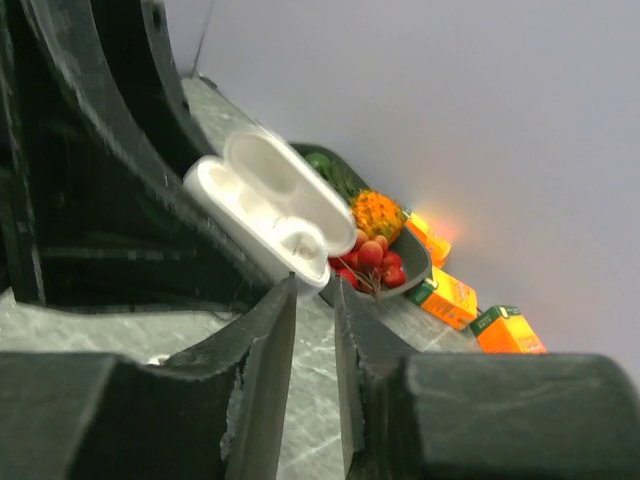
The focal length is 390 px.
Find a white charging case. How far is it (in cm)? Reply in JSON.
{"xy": [287, 219], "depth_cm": 15.7}
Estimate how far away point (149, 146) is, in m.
0.125
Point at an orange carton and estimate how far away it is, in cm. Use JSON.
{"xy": [445, 297], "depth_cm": 68.2}
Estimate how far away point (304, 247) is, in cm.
15.4
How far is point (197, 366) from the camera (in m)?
0.070
